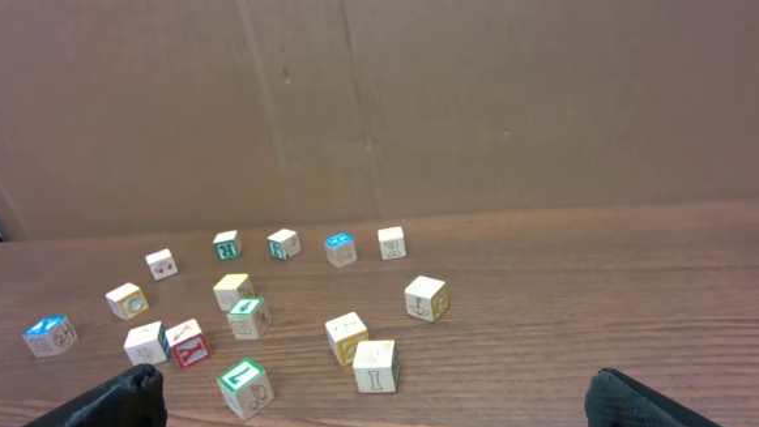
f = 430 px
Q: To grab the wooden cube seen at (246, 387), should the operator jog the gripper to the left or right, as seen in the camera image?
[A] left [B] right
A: [A]
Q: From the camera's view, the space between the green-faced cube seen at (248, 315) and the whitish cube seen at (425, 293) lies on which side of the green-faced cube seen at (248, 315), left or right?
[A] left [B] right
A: [B]
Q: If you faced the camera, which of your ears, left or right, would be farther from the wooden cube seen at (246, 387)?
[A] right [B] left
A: [B]
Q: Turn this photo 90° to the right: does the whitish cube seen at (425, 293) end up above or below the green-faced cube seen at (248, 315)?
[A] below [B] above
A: [A]
